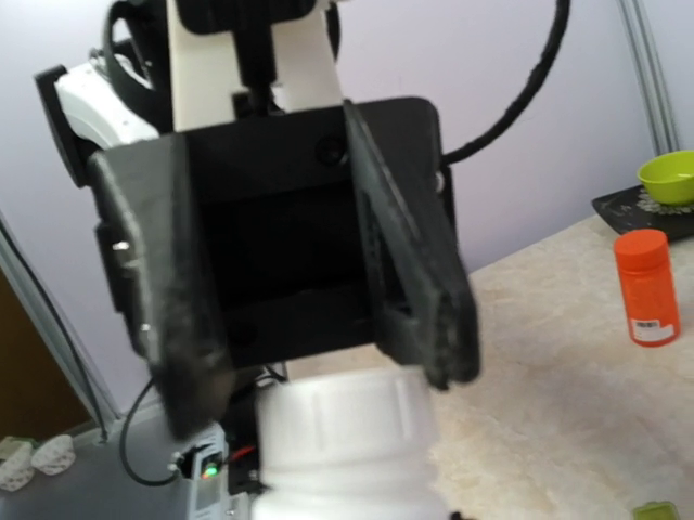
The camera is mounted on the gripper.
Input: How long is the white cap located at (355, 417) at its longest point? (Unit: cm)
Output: ~2.7 centimeters
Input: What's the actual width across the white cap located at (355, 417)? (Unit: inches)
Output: ~0.5 inches
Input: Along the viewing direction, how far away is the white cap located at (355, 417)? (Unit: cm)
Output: ~7.7 centimeters
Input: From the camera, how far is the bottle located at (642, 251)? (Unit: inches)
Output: ~18.4 inches
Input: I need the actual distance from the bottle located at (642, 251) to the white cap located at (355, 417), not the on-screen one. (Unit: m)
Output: ~0.478 meters
